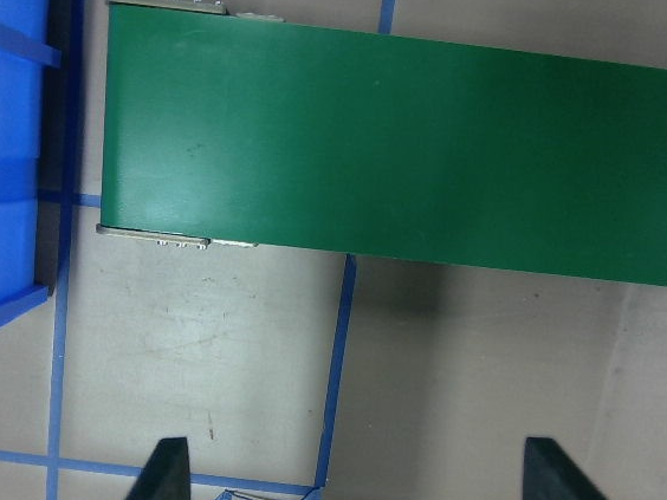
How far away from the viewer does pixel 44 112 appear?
0.43 m

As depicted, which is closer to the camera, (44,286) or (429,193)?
(429,193)

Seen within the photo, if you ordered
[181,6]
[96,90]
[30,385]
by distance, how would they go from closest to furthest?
1. [181,6]
2. [96,90]
3. [30,385]

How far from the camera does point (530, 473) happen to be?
14.1 cm

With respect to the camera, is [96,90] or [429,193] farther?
[96,90]

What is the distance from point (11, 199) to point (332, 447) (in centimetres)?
33.2

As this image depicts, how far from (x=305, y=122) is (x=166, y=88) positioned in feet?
0.32

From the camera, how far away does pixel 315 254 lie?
1.509 feet

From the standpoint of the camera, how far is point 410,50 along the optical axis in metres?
0.37

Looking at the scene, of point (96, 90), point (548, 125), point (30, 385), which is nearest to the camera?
point (548, 125)

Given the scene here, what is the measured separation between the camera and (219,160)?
14.84 inches

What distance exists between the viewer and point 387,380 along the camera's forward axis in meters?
0.48

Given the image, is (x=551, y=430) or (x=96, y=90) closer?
(x=96, y=90)

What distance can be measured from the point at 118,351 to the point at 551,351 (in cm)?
37.4

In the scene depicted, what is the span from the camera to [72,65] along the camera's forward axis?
42.8 centimetres

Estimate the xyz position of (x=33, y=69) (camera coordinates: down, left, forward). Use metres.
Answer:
(-0.134, 0.222, 0.399)

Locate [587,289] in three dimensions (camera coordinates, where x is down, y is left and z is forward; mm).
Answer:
(33, -216, 473)

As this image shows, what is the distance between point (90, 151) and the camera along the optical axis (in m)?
0.44

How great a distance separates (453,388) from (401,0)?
1.065 ft

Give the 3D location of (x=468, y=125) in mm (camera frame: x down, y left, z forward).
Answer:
(-85, -93, 380)

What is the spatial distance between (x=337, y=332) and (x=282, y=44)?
0.777 feet

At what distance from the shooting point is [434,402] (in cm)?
48.5

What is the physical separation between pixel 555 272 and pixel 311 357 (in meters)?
0.21
